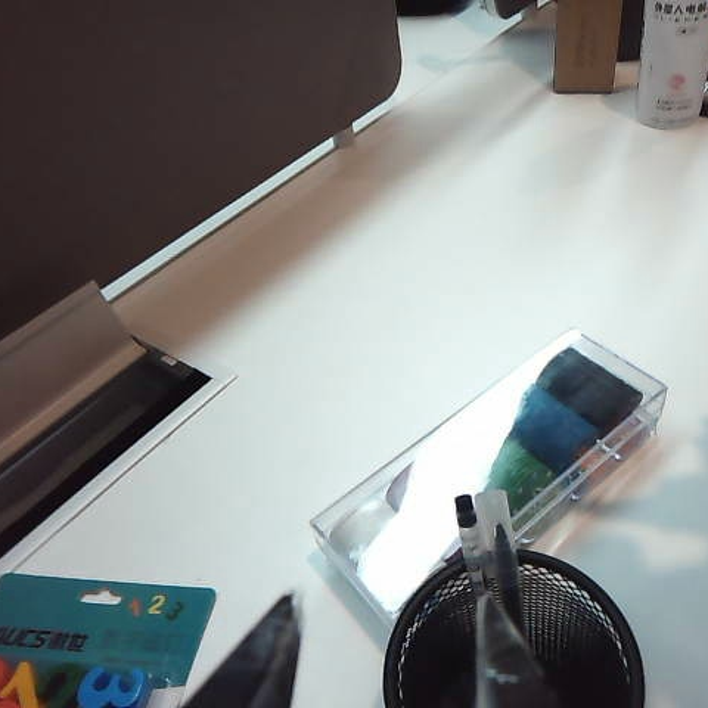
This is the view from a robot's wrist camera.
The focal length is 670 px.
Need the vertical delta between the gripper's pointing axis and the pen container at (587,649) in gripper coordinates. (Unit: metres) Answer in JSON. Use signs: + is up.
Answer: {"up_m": -0.152}
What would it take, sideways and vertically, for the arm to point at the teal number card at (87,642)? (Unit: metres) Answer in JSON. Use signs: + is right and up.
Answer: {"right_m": -0.183, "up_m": -0.222}
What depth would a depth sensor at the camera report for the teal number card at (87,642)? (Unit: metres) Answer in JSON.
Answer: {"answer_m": 0.352}
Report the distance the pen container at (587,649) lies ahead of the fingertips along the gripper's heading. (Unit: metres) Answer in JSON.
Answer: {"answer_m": 0.113}
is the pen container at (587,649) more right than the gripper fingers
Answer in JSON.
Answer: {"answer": true}
